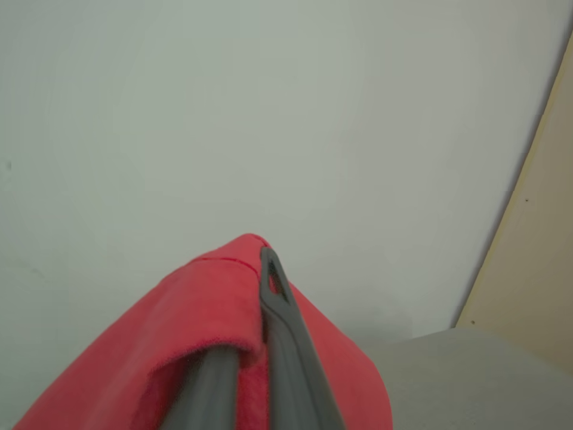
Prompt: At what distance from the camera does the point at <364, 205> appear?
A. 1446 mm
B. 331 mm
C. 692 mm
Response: C

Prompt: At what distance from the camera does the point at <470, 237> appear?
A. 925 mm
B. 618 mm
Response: A

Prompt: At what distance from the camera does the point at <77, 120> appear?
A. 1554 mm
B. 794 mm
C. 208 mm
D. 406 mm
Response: D

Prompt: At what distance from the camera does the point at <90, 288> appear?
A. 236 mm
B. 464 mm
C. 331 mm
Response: B

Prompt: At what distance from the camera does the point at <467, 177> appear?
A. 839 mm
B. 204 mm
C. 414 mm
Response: A

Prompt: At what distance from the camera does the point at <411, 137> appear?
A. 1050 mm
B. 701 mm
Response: B

